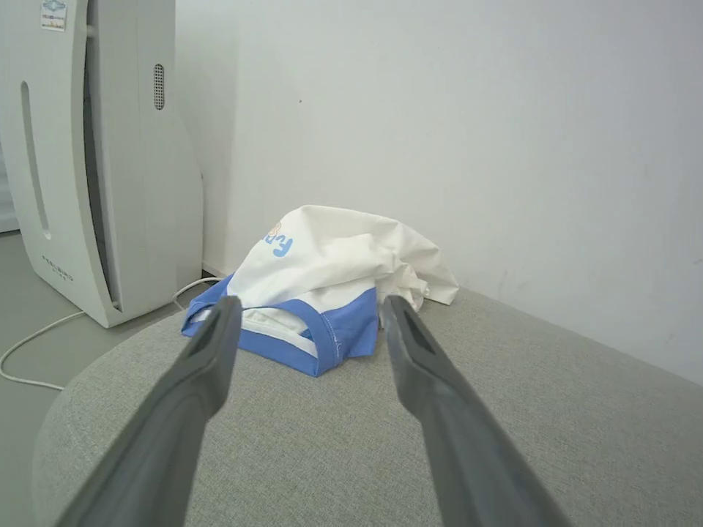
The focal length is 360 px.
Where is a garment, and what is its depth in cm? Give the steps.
Position in the image: (337, 258)
Endpoints: (271, 230), (353, 356)
Size in the image = sqrt((353 - 271)^2 + (356 - 230)^2) = 150 px
Actual size: about 15.9 cm
Depth = focal length * actual size / size in the image = 360 * 15.9 / 150 = 38.2 cm
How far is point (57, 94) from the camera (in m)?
0.650
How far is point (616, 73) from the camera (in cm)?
50.9
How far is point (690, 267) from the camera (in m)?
0.519
